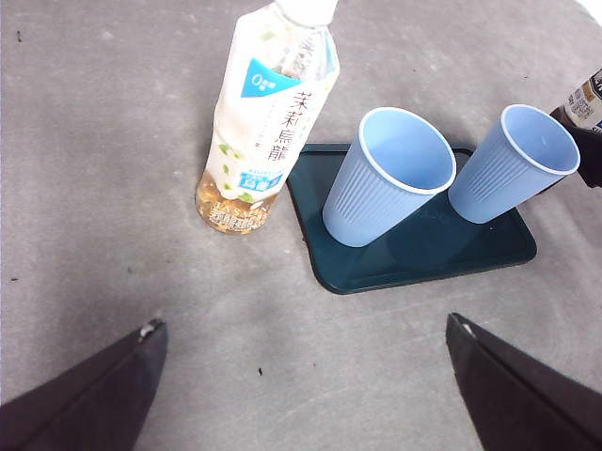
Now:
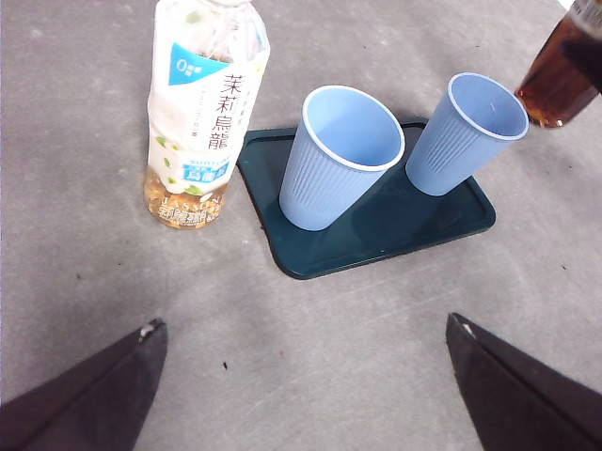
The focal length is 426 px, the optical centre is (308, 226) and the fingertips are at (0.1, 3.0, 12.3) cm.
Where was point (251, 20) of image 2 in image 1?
[325, 42]
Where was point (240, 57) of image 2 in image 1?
[310, 76]
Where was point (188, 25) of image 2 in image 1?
[262, 42]
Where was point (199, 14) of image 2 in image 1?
[274, 32]
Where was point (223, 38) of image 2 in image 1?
[296, 56]
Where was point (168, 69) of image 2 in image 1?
[243, 82]
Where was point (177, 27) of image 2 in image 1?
[252, 43]
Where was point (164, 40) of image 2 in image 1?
[241, 55]
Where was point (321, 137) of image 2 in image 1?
[374, 156]
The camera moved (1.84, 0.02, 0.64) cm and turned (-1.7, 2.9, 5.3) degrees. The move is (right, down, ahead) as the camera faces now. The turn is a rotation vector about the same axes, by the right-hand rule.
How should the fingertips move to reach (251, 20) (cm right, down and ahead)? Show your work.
In image 1: (325, 42)
Lens distortion: small
With the camera's turn undone = (325, 42) rotated by (1.7, -2.9, -5.3) degrees = (286, 27)
Disparity in x = 286 - 251 = 35 px
Pixels from centre = 286 - 308 = -22 px
Depth = (focal length * move right - pixels from centre * move ahead) / disparity = (426 * 1.84 - (-22) * 0.64) / 35 = (783.84 - (-14.08)) / 35 = 797.92 / 35 = 22.8 cm
Right of the camera = (x - centre x) * depth / focal length = (251 - 308) * 22.8 / 426 = -3.1 cm
Down from the camera = (y - centre y) * depth / focal length = (20 - 226) * 22.8 / 426 = -11.0 cm
Offset = (right, down, depth) - fingertips = (-3.1, -11.0, 22.8) - (0.1, 3.0, 12.3) = (-3.2, -14.0, 10.5) cm
Between the fingers? no
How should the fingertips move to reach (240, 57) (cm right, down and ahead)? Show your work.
In image 1: (310, 76)
Lens distortion: small
With the camera's turn undone = (310, 76) rotated by (1.7, -2.9, -5.3) degrees = (274, 63)
Disparity in x = 274 - 240 = 34 px
Pixels from centre = 274 - 308 = -34 px
Depth = (focal length * move right - pixels from centre * move ahead) / disparity = (426 * 1.84 - (-34) * 0.64) / 34 = (783.84 - (-21.76)) / 34 = 805.6 / 34 = 23.7 cm
Right of the camera = (x - centre x) * depth / focal length = (240 - 308) * 23.7 / 426 = -3.8 cm
Down from the camera = (y - centre y) * depth / focal length = (57 - 226) * 23.7 / 426 = -9.4 cm
Offset = (right, down, depth) - fingertips = (-3.8, -9.4, 23.7) - (0.1, 3.0, 12.3) = (-3.9, -12.4, 11.4) cm
Between the fingers? no
